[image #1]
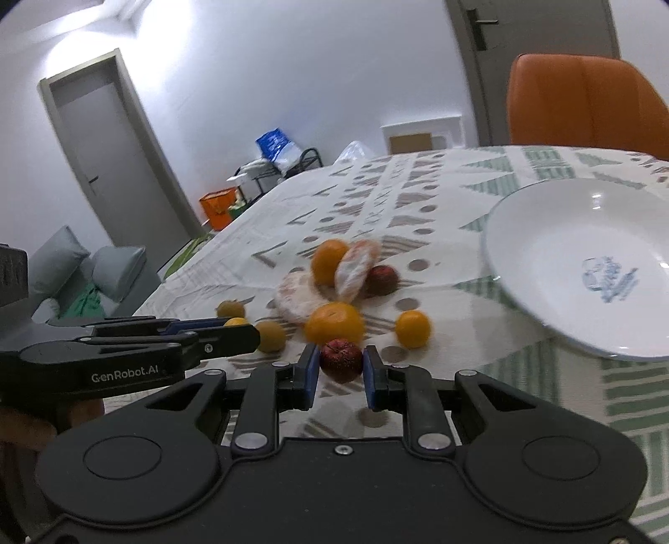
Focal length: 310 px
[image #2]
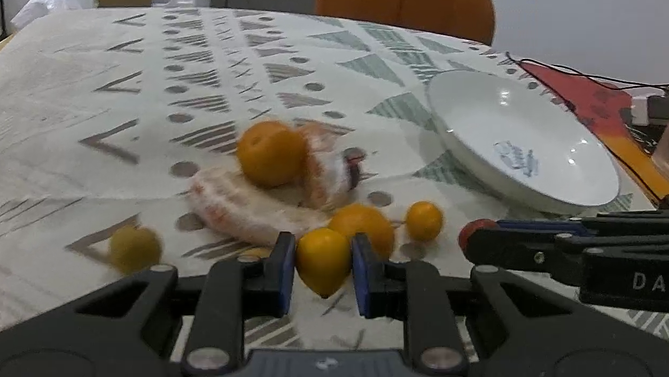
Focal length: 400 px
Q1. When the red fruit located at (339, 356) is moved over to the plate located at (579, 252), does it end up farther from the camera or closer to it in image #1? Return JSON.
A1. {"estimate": "farther"}

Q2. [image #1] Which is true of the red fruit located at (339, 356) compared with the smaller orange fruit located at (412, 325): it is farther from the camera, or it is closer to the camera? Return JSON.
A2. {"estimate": "closer"}

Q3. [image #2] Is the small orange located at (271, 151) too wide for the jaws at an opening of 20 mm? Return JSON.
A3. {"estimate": true}

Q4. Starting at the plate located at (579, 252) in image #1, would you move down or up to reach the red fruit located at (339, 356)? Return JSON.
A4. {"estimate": "down"}

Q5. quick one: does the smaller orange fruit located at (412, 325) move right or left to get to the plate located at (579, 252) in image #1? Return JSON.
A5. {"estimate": "right"}

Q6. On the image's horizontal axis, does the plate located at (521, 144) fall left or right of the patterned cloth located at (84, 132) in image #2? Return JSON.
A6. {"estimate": "right"}

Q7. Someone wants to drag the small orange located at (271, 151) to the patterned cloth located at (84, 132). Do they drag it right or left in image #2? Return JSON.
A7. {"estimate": "left"}

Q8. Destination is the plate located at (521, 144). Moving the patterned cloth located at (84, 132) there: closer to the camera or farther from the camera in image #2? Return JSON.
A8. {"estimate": "farther"}

